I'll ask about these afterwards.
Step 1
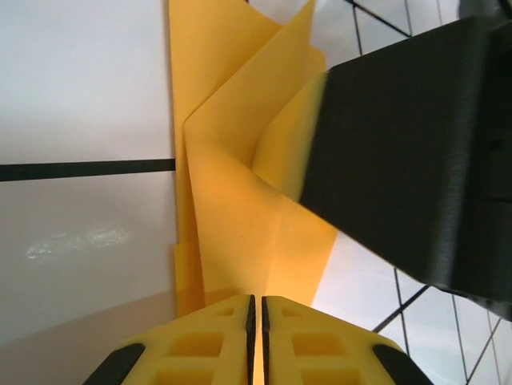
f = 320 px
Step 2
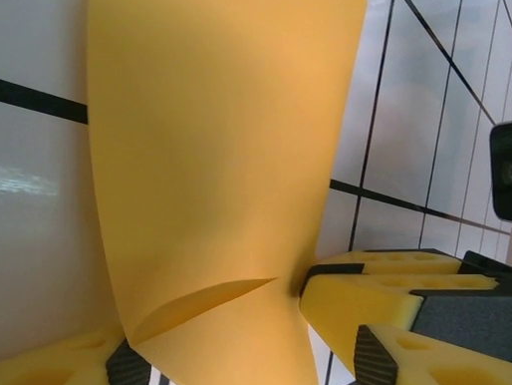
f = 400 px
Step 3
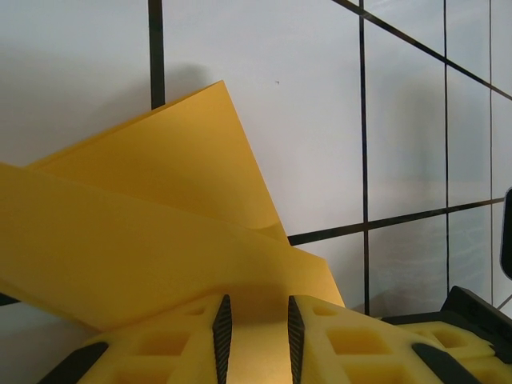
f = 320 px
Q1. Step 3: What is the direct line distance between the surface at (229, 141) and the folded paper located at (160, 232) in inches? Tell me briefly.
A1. Best guess: 1.3 inches.

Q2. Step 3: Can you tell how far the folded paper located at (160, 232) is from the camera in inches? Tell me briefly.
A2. Roughly 3.1 inches.

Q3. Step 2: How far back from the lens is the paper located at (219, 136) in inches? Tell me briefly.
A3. About 4.3 inches from the camera.

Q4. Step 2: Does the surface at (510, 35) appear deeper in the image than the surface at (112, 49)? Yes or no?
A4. Yes

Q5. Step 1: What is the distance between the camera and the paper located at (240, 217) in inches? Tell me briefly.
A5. It's roughly 4.7 inches from the lens.

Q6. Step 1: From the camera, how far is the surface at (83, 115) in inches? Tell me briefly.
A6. 3.4 inches.

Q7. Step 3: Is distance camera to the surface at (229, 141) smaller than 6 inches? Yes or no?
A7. Yes

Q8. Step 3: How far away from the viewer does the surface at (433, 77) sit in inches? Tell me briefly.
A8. I'd say 7.8 inches.

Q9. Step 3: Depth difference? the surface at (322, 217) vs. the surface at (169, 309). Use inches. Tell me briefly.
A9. 1.8 inches behind.

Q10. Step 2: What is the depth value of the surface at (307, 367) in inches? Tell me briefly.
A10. I'd say 6.2 inches.

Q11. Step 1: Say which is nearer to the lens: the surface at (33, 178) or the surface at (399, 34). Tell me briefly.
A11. The surface at (33, 178) is in front.

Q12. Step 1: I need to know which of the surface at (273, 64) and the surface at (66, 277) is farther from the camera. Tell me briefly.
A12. It's the surface at (273, 64).

